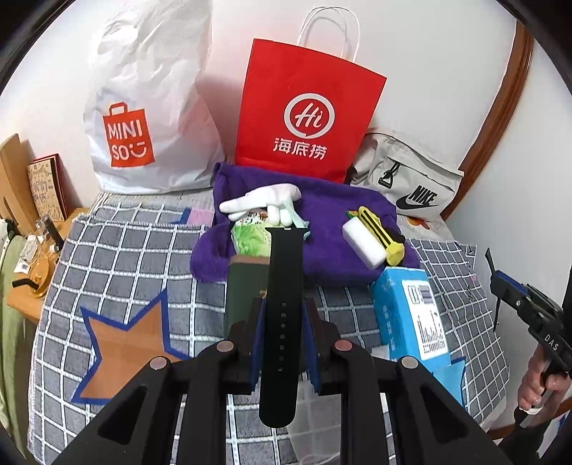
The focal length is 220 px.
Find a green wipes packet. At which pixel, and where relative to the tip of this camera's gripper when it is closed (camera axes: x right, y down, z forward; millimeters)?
[249,239], offset (-42, -46, 151)

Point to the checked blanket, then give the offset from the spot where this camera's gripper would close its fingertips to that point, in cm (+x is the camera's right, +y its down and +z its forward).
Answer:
[117,257], offset (-23.4, -2.2, 11.8)

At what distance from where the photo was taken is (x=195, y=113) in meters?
0.252

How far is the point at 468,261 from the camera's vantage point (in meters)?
0.452

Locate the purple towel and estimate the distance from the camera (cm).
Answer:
[331,214], 40.5 cm

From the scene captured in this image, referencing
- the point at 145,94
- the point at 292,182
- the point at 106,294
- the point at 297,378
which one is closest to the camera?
the point at 297,378

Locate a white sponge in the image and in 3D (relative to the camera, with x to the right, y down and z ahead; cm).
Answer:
(363, 243), at (12.1, -0.7, 31.3)

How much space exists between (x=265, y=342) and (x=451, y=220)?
0.839 metres

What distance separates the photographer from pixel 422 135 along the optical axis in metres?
0.461

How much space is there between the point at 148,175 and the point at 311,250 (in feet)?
0.926

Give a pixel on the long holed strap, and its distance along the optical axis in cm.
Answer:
(284,304), 12.0 cm

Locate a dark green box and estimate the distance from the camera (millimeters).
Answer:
(243, 289), 208 millimeters

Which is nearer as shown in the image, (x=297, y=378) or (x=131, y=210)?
(x=297, y=378)

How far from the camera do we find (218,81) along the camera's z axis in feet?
1.076

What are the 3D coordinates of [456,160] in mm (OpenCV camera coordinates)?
(586, -297, 521)

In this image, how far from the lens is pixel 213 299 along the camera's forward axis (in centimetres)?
25.5

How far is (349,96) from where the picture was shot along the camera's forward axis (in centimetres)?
28.6

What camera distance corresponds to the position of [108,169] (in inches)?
10.20

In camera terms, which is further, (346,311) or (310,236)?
(310,236)

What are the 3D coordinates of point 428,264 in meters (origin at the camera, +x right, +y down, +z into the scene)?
(0.310, 0.034, 0.393)

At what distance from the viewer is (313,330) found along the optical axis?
0.298 feet

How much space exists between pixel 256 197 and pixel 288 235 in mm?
191

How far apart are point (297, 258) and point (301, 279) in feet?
0.050
